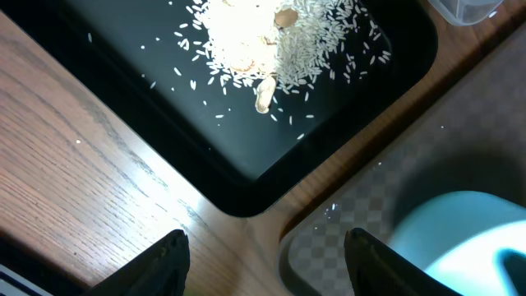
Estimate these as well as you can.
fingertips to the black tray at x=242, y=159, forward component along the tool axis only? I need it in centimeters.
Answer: Ignoring sideways offset, the black tray at x=242, y=159 is ahead of the fingertips along the tool axis by 12.6 cm.
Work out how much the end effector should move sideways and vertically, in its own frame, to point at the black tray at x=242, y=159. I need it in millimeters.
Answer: To center the black tray at x=242, y=159 on the tool axis, the gripper moves 19 mm to the left and 34 mm down.
